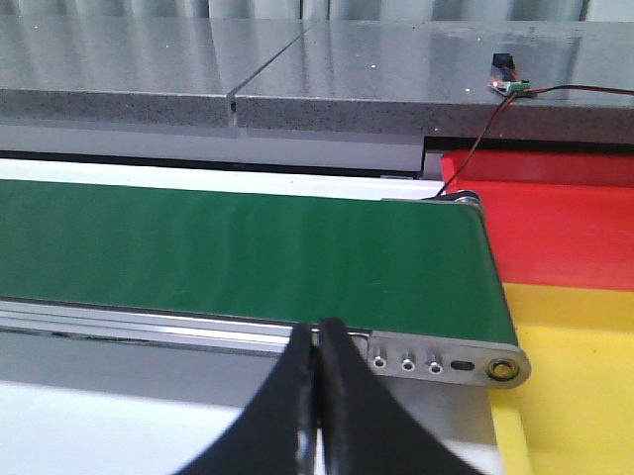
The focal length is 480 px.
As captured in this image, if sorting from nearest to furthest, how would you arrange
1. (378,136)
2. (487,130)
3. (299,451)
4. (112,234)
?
1. (299,451)
2. (112,234)
3. (487,130)
4. (378,136)

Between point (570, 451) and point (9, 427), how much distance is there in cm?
31.9

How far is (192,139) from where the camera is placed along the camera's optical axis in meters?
0.594

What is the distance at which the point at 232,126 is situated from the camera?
570mm

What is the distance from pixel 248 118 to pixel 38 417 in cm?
36.7

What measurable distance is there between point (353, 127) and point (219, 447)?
19.57 inches

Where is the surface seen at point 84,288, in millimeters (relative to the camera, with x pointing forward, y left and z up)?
(291, 140, -37)

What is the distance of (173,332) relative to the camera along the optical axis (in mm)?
273

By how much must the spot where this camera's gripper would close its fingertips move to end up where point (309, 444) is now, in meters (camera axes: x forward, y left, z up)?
(-0.049, 0.002, 0.001)

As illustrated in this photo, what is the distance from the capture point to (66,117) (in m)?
0.599

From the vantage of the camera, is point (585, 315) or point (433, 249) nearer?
point (433, 249)

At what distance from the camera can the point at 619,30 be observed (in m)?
0.867

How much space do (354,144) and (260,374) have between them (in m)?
0.322

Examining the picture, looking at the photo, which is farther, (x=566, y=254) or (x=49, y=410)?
(x=566, y=254)

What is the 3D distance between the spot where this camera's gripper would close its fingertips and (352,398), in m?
0.038

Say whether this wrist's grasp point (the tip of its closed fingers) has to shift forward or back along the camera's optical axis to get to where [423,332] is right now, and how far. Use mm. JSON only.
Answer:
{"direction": "forward", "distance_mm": 134}

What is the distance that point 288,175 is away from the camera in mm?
584

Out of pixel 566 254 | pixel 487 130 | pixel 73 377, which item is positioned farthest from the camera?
pixel 487 130

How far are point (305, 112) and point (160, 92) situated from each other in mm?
172

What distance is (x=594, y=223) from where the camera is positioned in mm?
468

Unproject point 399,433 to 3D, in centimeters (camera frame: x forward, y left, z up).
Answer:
(6.9, -1.1, -2.9)

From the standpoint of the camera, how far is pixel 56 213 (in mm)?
373

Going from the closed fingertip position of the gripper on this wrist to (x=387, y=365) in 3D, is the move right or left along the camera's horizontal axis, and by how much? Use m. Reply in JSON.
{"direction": "right", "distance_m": 0.035}

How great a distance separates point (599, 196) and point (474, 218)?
0.246 metres

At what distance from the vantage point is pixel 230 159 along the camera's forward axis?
603 mm

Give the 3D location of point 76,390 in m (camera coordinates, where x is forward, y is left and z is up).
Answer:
(0.312, 0.155, -0.104)

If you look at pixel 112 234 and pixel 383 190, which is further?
pixel 383 190
